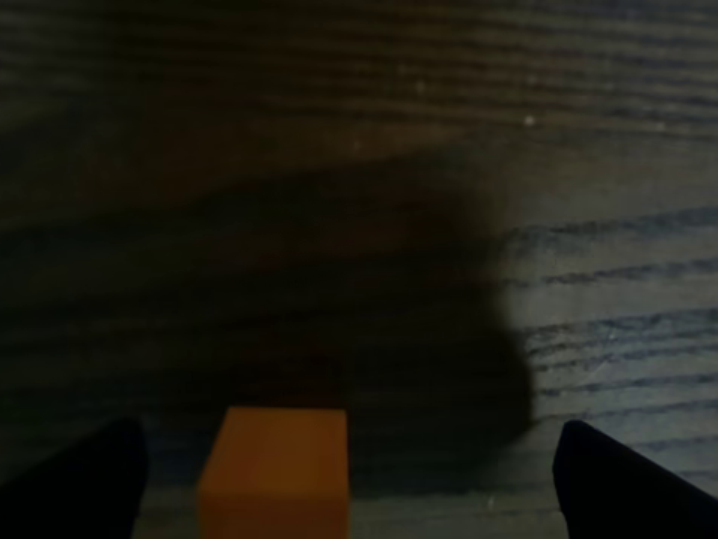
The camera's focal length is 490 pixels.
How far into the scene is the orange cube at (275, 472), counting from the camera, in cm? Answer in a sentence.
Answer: The estimated depth of the orange cube at (275, 472) from the camera is 8.2 cm.
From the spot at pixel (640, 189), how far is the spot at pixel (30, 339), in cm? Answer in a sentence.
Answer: The spot at pixel (640, 189) and the spot at pixel (30, 339) sit about 12.7 cm from each other.
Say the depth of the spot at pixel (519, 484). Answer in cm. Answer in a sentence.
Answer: The camera sees the spot at pixel (519, 484) at a depth of 11.1 cm.
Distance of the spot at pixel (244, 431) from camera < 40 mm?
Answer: No
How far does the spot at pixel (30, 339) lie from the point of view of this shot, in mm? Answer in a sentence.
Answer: The camera sees the spot at pixel (30, 339) at a depth of 98 mm.
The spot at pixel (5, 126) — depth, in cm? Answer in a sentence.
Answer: Relative to the camera, the spot at pixel (5, 126) sits at a depth of 8.8 cm.
